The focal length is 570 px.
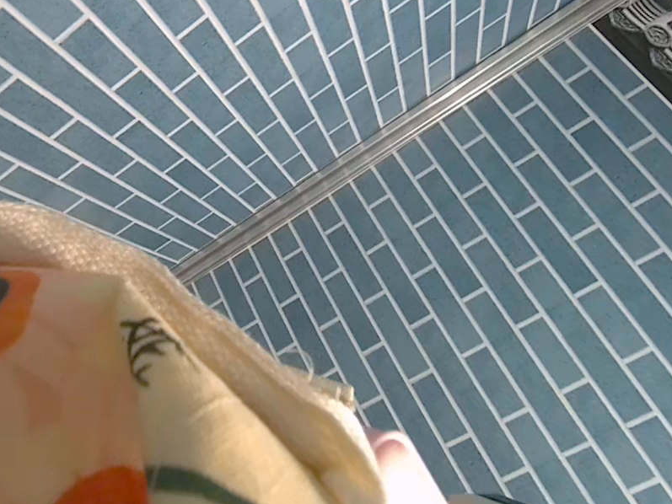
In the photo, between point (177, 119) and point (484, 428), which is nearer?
point (177, 119)

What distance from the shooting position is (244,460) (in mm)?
82

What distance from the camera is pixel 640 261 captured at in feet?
2.840

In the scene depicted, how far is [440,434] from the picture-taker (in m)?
0.861

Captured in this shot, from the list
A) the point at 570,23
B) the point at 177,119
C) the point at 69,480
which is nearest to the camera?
the point at 69,480

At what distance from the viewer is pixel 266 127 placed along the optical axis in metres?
0.728

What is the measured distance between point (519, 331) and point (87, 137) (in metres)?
0.623

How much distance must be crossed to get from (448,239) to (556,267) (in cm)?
13.5

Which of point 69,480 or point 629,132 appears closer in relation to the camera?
point 69,480

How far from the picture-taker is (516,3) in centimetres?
82.0

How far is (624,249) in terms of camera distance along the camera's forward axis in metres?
0.871

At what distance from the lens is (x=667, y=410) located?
0.831m

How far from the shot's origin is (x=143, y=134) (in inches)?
23.43

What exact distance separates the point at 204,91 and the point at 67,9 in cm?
20.2

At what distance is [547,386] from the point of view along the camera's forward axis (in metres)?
0.853

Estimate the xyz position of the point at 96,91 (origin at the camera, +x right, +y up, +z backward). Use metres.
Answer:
(-0.230, 0.143, -0.497)

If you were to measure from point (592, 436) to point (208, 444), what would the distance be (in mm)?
837

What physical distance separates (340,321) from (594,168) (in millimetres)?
399

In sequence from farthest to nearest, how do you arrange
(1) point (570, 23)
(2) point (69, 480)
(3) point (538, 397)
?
(1) point (570, 23) > (3) point (538, 397) > (2) point (69, 480)

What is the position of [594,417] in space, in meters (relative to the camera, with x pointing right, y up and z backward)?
(0.300, -0.187, -0.839)

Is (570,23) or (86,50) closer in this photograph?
(86,50)

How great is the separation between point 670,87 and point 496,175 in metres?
0.237

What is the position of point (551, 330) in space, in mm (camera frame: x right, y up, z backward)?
(264, -93, -864)
